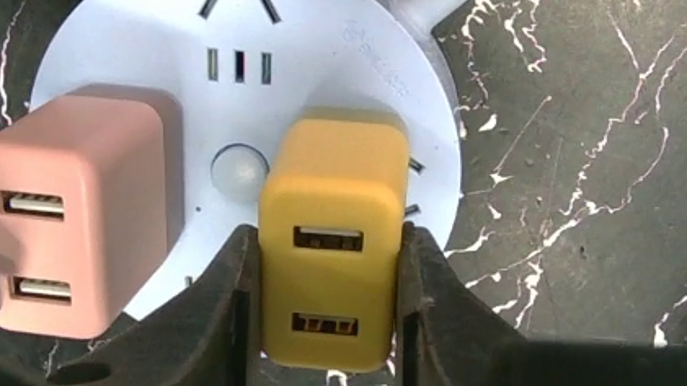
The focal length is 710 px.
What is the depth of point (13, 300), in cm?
13.5
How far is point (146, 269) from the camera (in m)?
0.153
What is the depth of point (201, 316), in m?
0.093
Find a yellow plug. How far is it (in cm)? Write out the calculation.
Pixel: (330, 210)
Edges: (258, 231), (398, 245)
Size in the image = sqrt((398 - 258)^2 + (245 - 231)^2) = 141 px
Real size: about 2.5 cm
Distance from the camera = focal length * real size / size in the image = 710 * 2.5 / 141 = 12.6 cm
